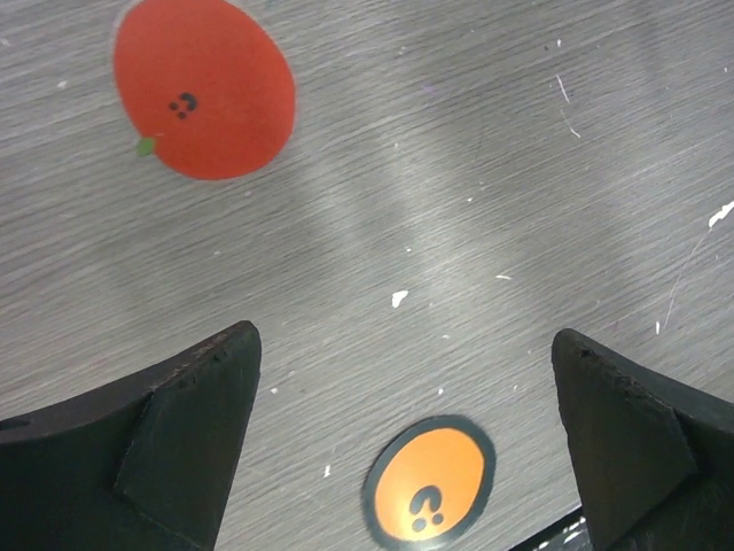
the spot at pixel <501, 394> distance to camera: 0.30 metres
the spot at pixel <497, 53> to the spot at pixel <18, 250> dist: 0.25 metres
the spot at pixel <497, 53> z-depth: 0.27 metres
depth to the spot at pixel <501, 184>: 0.28 metres
